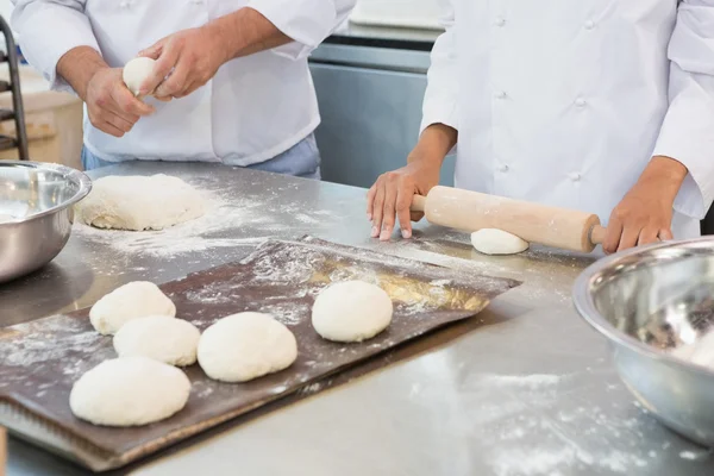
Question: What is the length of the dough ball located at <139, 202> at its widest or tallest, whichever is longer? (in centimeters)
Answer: 26 centimeters

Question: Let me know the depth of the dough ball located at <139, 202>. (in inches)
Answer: 106 inches

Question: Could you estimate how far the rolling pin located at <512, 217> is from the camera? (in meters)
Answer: 2.47 meters

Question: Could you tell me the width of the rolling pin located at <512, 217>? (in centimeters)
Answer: 6 centimeters

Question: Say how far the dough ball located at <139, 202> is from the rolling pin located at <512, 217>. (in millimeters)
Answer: 752 millimeters

